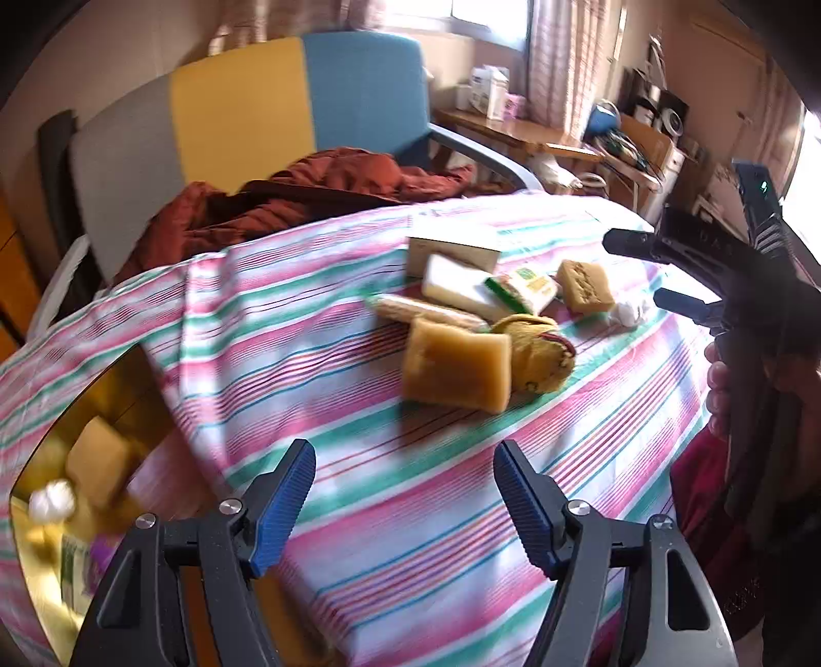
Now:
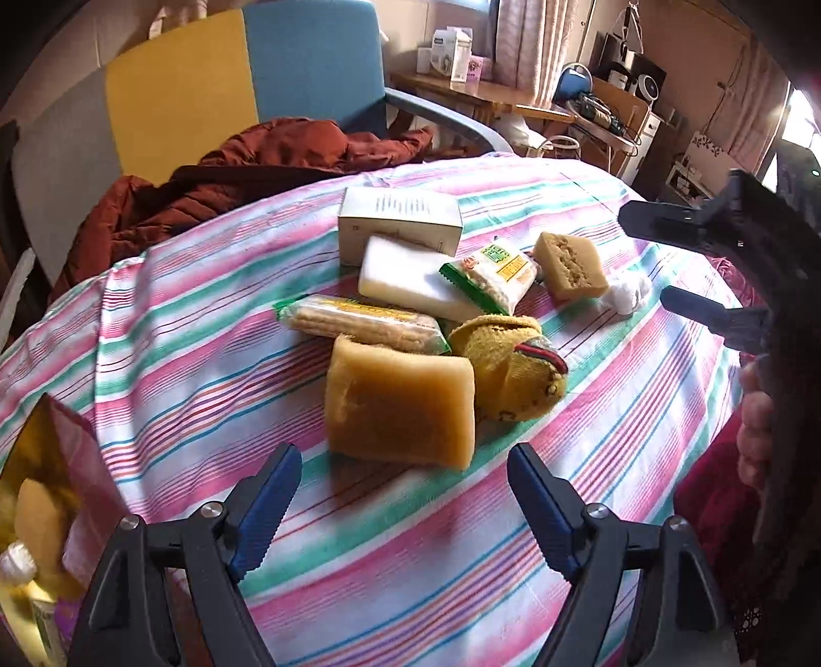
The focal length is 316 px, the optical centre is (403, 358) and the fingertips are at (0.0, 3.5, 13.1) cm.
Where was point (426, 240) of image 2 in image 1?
[473, 260]
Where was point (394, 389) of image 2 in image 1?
[456, 352]
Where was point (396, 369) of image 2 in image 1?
[458, 338]
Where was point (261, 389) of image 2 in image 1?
[344, 358]
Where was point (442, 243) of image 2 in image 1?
[485, 263]
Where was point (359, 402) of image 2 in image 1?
[431, 359]
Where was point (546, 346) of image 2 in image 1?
[560, 335]
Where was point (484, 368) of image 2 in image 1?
[515, 349]
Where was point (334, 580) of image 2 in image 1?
[395, 502]
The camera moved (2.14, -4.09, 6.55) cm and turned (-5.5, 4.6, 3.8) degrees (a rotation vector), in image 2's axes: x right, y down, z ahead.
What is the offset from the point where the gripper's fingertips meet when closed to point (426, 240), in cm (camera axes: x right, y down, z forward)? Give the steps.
Match in image 1: (473, 260)
Lens distortion: too large to triangulate
Depth ~ 23.4 cm
Right of the camera ~ 1.8 cm
Down from the camera ~ -9.2 cm
Offset = (right, down, depth) - fingertips = (1.8, -9.2, 23.4) - (0.0, 3.5, 13.1) = (1.8, -12.7, 10.3) cm
Would closing now pinch that exact spot? no
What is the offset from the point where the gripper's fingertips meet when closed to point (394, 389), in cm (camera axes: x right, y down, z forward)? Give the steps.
Match in image 1: (456, 352)
Lens distortion: small
With the camera's turn undone = (456, 352) rotated by (5.5, -4.6, -3.8) degrees = (429, 319)
Disparity in y = 319 - 389 = -70 px
Pixels from centre = 319 - 358 = -39 px
Depth = (focal length * move down - pixels from centre * move ahead) / disparity = (316 * (-4.09) - (-39) * 6.55) / (-70) = (-1292.44 - (-255.45)) / (-70) = -1036.99 / (-70) = 14.8 cm
Right of the camera = (x - centre x) * depth / focal length = (394 - 403) * 14.8 / 316 = -0.4 cm
Down from the camera = (y - centre y) * depth / focal length = (389 - 358) * 14.8 / 316 = 1.5 cm
Offset = (right, down, depth) - fingertips = (-0.4, 1.5, 14.8) - (0.0, 3.5, 13.1) = (-0.4, -2.0, 1.7) cm
Would closing now pinch that exact spot? no
